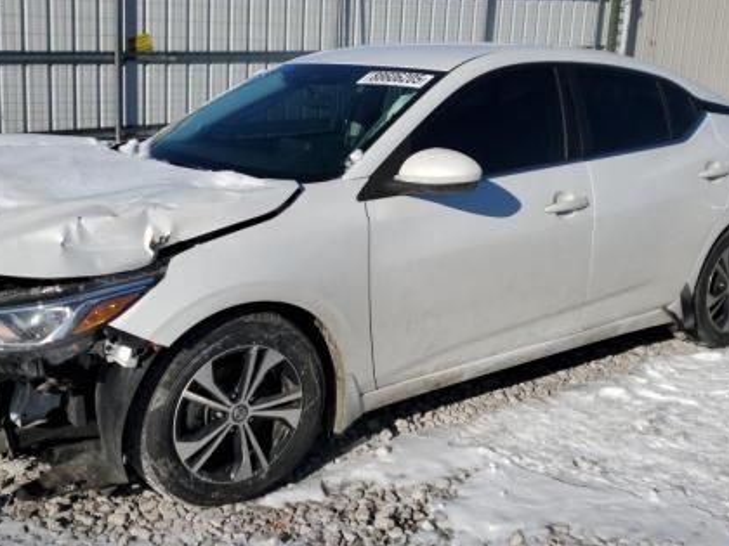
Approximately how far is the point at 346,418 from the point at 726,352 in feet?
8.79

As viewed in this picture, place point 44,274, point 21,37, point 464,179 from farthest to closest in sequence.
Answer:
point 21,37 → point 464,179 → point 44,274

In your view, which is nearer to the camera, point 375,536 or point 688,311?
point 375,536

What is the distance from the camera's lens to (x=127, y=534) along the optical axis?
337 centimetres

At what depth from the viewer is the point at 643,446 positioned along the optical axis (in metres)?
4.26

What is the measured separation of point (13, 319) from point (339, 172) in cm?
134

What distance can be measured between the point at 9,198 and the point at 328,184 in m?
1.15

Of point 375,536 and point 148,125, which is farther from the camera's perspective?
point 148,125

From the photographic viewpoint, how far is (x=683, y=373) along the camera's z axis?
5.14 m

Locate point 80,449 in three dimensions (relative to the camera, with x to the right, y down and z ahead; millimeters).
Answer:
(-979, 610, 3362)

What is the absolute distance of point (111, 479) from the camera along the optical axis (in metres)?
3.32

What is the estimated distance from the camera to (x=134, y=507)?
355 centimetres

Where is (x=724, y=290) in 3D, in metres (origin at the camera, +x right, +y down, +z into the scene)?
(1.98, 0.10, 5.45)

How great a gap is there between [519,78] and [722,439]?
1838 millimetres

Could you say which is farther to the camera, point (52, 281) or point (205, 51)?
point (205, 51)

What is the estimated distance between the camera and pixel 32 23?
10.8 meters

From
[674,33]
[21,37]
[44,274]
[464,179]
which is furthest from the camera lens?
[674,33]

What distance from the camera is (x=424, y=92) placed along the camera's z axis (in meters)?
4.09

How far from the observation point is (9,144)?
14.6 feet

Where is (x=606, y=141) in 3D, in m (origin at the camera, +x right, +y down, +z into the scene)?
(1.15, -0.63, 4.71)

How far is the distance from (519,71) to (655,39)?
13.6 m

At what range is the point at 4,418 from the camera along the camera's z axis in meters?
3.34

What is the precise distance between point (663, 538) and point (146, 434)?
185cm
